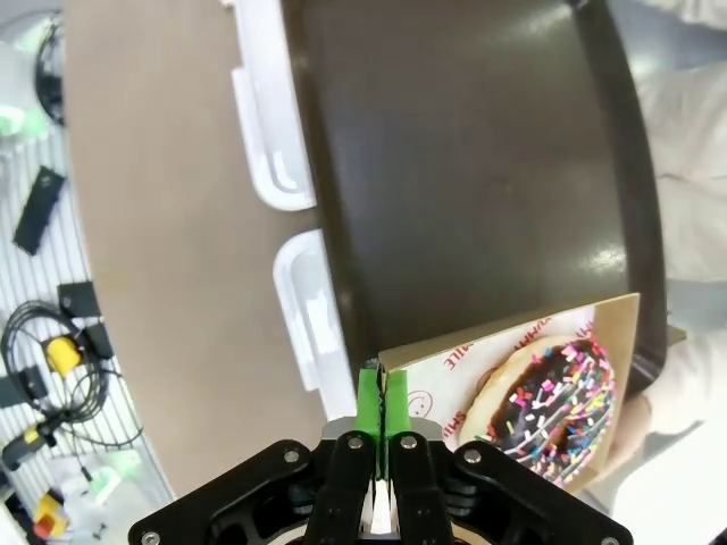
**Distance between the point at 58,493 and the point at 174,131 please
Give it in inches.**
My estimate is 30.0 in.

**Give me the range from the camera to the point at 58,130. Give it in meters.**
The depth is 0.540 m.

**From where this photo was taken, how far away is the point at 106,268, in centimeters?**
45.1 cm or so.

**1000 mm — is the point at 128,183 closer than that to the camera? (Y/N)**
Y.

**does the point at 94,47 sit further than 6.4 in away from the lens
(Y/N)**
Y.

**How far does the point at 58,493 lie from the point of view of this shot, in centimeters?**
Roughly 60.5 cm.

